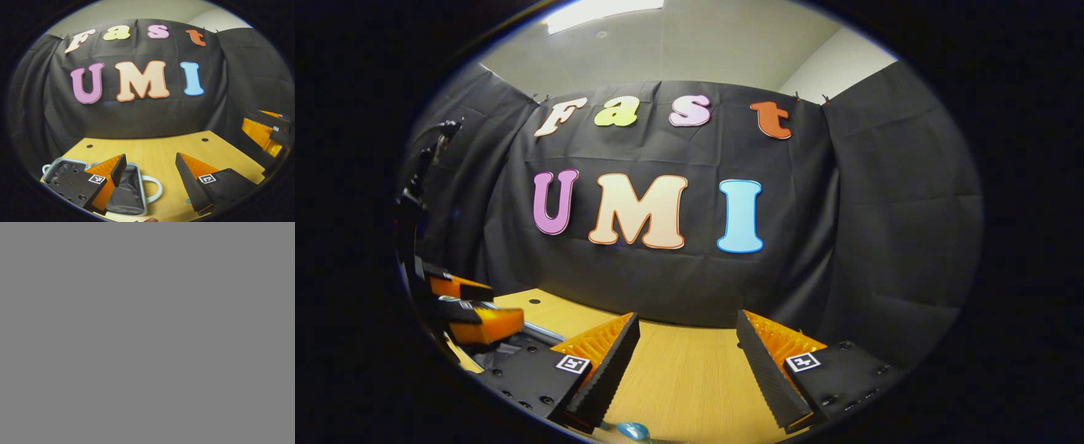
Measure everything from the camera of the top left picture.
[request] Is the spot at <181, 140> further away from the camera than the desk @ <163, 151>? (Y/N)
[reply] Y.
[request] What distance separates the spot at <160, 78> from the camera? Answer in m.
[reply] About 0.603 meters.
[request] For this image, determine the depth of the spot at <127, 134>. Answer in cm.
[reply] About 68.9 centimeters.
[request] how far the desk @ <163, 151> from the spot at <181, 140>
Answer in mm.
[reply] About 162 millimeters.
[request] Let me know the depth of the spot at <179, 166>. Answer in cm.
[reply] About 10.9 centimeters.
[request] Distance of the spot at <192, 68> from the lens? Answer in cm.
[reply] About 60.4 centimeters.
